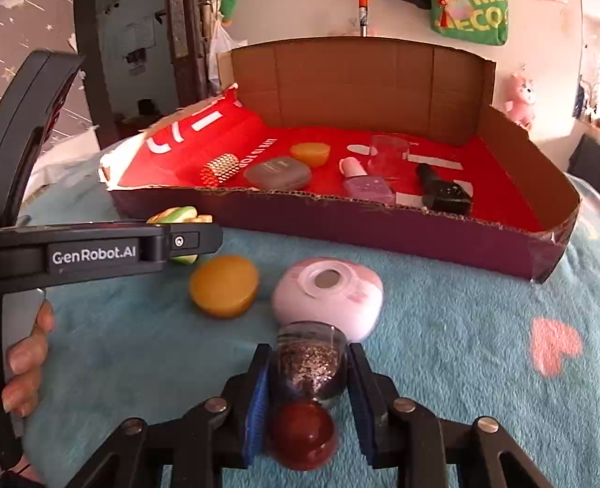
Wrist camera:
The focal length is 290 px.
(1) The spot at (x=440, y=443) and the spot at (x=299, y=354): which one is nearer to the camera?
A. the spot at (x=440, y=443)
B. the spot at (x=299, y=354)
Solution: A
(2) Tell me if the glitter bottle at (x=310, y=369) is beyond 20 cm from the camera.
A. No
B. Yes
Solution: A
(3) Please compute the straight-line distance between the spot at (x=440, y=443) and the glitter bottle at (x=310, y=369).
A. 3.0 cm
B. 5.4 cm
Solution: B
